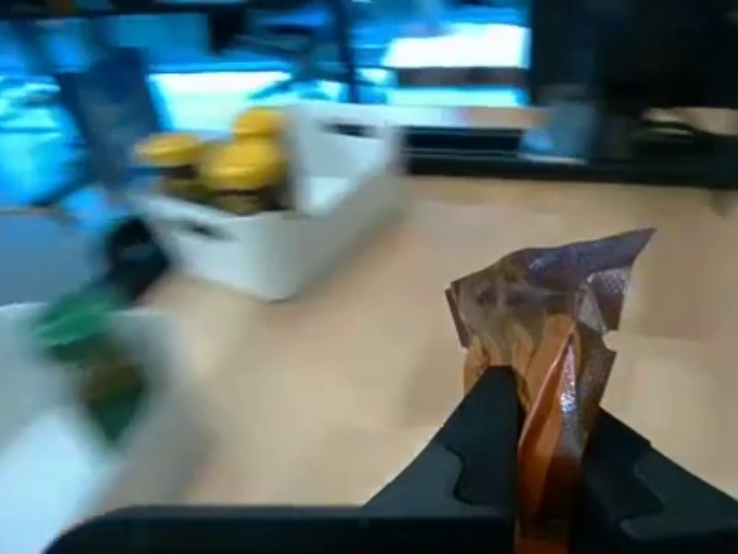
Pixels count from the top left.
How far does the camera sit from the spot at column 232, row 492? Answer: 342 millimetres
So how far away from us is the spot at column 488, row 446 in this picture? Answer: 72 millimetres
Who is nearer to the camera, the spot at column 302, row 81 or the spot at column 453, row 150? Answer: the spot at column 453, row 150
Would you say the spot at column 446, row 94 lies more than 1000 millimetres from where the camera is? Answer: yes
camera to the spot at column 711, row 260 distance pls Answer: 421 millimetres
